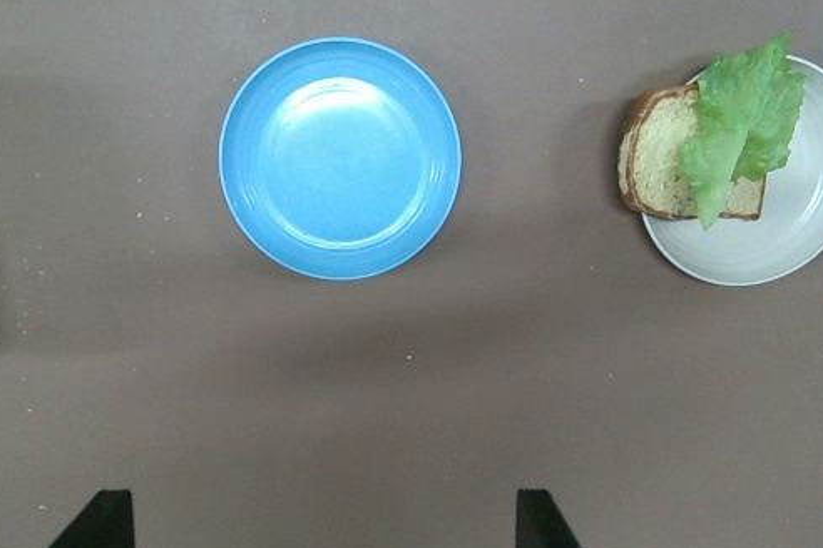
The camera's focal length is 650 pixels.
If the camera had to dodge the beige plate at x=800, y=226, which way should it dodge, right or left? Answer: left
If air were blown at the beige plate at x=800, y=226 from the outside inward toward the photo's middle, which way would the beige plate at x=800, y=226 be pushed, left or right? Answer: left
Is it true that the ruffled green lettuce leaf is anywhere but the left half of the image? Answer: yes
